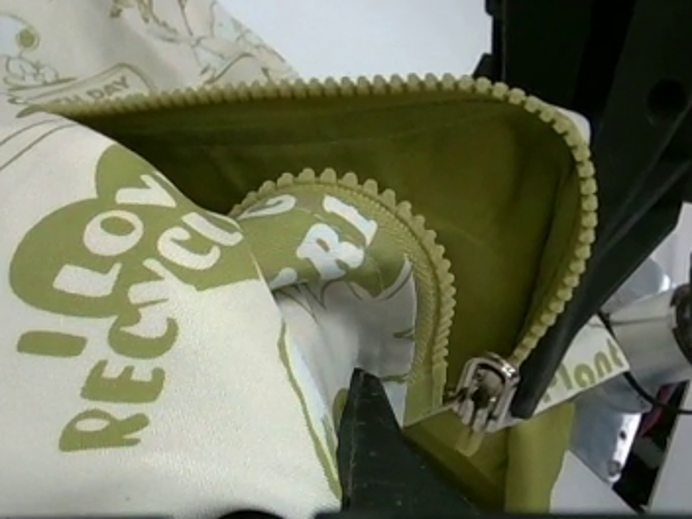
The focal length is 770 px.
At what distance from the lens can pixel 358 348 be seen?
0.135 meters

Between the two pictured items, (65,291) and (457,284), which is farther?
(457,284)

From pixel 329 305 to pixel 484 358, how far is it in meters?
0.058

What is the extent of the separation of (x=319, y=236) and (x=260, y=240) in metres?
0.010

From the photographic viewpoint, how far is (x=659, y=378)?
541 millimetres

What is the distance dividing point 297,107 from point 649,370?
1.518ft

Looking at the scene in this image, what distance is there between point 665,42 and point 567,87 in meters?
0.023

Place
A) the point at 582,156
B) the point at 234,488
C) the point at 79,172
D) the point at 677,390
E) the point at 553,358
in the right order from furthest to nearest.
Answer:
1. the point at 677,390
2. the point at 553,358
3. the point at 582,156
4. the point at 79,172
5. the point at 234,488

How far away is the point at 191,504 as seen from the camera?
0.265 feet

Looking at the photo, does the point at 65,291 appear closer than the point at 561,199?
Yes

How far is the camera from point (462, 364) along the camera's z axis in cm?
17.4

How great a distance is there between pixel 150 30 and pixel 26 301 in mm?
379

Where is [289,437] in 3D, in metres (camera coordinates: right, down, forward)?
(-0.007, 0.021, 0.090)

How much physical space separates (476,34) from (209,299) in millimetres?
593

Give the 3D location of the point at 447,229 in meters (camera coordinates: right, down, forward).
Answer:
(0.021, -0.006, 0.161)

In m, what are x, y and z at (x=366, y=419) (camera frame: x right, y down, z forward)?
(0.003, 0.024, 0.114)

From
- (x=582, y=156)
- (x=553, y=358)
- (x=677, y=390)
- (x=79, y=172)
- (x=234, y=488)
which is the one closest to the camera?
(x=234, y=488)

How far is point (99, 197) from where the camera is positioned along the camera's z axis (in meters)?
0.112

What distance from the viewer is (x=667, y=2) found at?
0.154 metres

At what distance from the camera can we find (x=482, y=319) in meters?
0.171

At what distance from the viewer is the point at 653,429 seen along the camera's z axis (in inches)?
23.08

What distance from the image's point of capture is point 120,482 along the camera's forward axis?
80 millimetres

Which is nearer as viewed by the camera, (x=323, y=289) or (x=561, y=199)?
(x=323, y=289)
